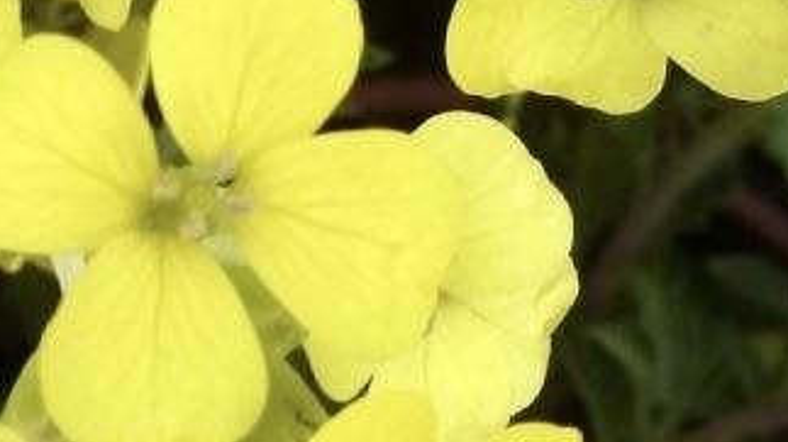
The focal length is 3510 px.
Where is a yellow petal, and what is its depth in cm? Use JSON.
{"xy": [50, 152], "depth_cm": 16.8}
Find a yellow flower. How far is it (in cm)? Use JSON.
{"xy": [203, 206], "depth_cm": 17.0}
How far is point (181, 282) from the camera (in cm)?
16.7
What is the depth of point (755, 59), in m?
0.18
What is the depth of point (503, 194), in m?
0.18
